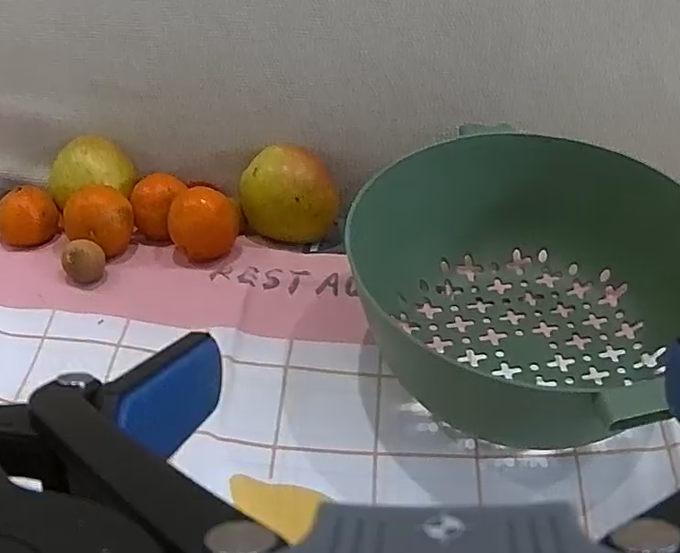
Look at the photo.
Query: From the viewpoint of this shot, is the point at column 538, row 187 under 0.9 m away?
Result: Yes
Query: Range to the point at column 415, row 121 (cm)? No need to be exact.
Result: 43 cm
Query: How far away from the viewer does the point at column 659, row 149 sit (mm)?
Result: 416 mm
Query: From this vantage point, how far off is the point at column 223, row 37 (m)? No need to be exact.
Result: 0.44 m
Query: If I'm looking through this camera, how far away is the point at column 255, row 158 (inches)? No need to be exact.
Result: 18 in
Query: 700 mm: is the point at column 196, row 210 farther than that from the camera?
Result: No
